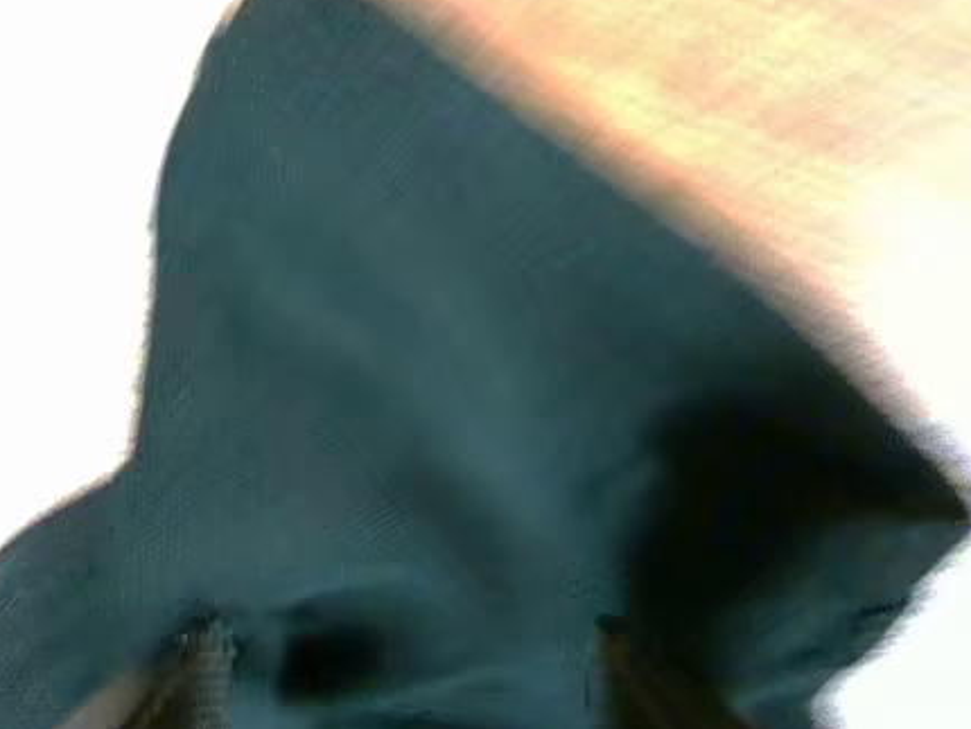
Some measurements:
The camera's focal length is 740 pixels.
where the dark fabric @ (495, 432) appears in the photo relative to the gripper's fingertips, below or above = above
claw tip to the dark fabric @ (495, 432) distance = 5.2 centimeters
